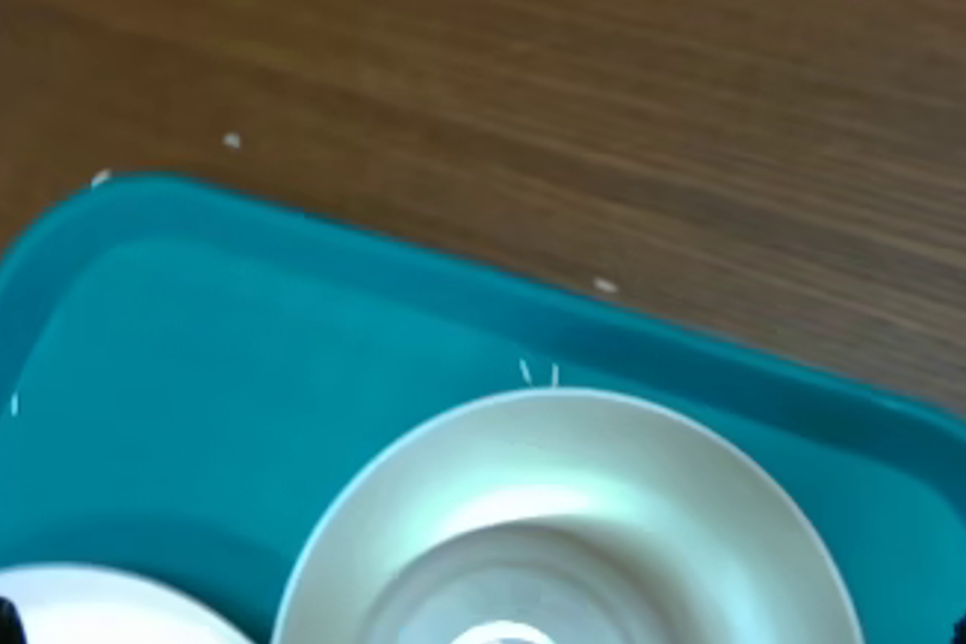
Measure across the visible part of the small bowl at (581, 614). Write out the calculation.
True size ≈ 11.4 cm
Edges: (282, 614), (855, 614)
Size in pixels = 855 − 282 = 573 px
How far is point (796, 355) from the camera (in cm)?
25.0
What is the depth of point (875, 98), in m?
0.268
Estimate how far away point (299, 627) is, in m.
0.198
